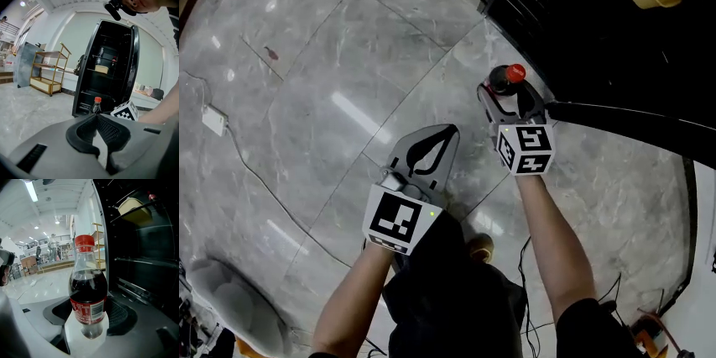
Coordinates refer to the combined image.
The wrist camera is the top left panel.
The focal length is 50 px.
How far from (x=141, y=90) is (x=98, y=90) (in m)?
1.287

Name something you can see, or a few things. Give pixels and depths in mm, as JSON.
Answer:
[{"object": "wooden shelf", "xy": [49, 71], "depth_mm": 1005}, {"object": "bottle", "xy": [95, 104], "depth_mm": 225}]

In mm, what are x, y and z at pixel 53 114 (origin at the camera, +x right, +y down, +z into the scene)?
(-351, 239, 444)

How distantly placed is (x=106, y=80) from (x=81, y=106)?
1.430 feet

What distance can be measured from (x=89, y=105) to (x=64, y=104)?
37.4 cm

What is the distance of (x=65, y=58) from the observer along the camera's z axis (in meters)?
0.867

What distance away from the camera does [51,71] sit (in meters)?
0.998

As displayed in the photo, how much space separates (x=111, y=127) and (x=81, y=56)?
3.464ft

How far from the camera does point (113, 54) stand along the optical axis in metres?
0.596

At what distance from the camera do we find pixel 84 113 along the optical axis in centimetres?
49.0

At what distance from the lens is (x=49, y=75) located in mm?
1022

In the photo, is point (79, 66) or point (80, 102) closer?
point (80, 102)

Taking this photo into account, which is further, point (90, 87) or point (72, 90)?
point (72, 90)

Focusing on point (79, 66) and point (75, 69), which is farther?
point (75, 69)

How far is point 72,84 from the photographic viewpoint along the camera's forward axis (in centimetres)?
96.8

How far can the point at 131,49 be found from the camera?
29.0cm

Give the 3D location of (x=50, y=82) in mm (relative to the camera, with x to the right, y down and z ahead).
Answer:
(-850, -156, 1018)

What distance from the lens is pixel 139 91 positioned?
0.996 m
